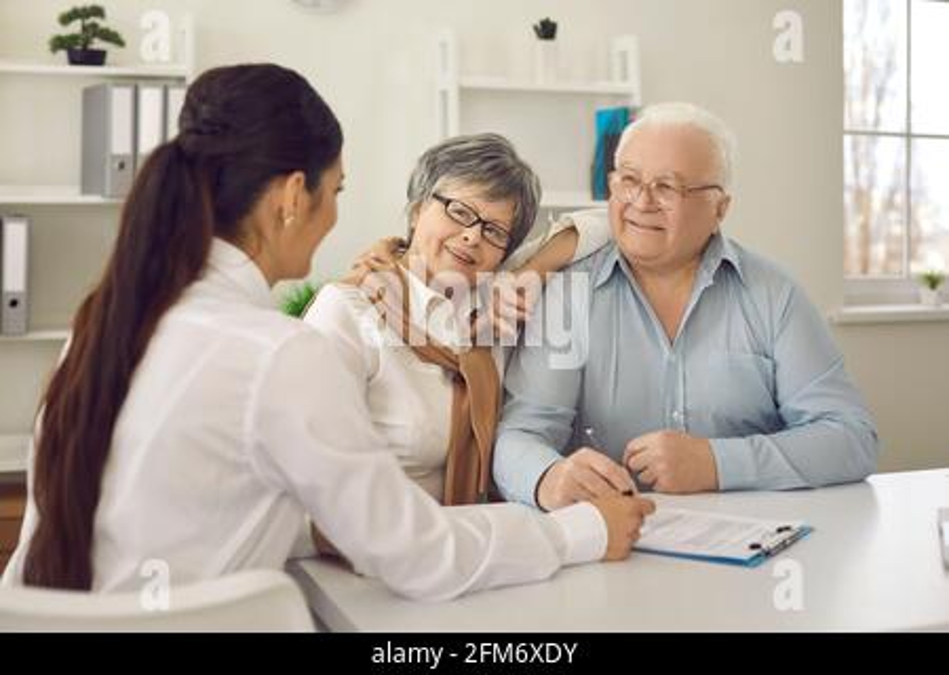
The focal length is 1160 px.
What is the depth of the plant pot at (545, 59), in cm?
374.6
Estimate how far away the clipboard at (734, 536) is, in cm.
149.7
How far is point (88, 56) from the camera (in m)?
3.199
